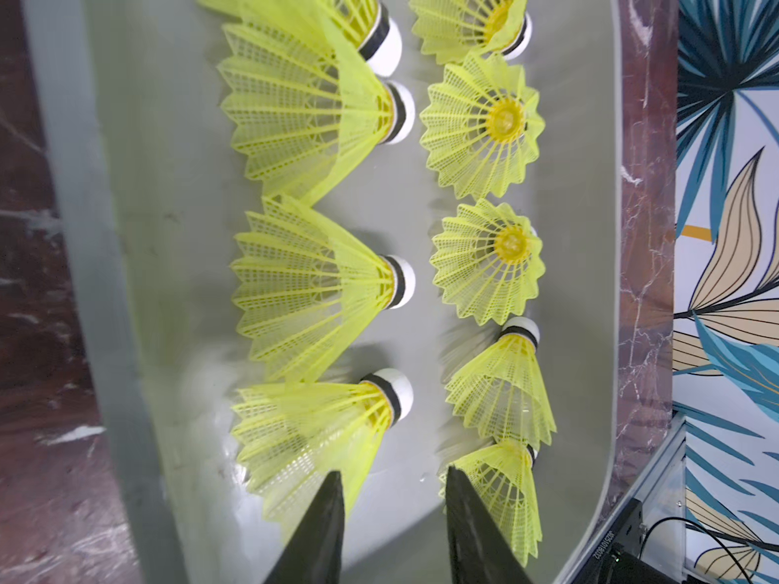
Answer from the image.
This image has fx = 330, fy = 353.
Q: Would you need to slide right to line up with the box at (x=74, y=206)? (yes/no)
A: No
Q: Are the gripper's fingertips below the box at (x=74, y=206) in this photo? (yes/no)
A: Yes
